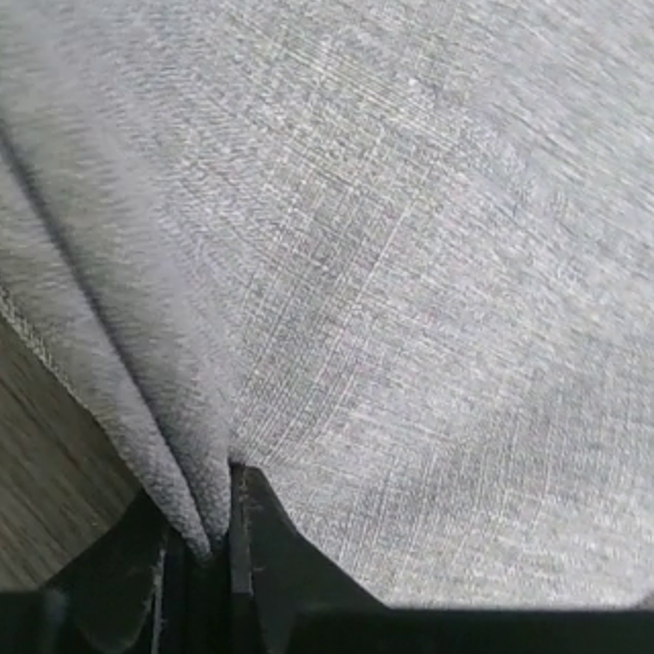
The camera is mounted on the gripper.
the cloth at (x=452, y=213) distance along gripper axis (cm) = 4.9
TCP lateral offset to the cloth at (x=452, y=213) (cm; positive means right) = 4.8
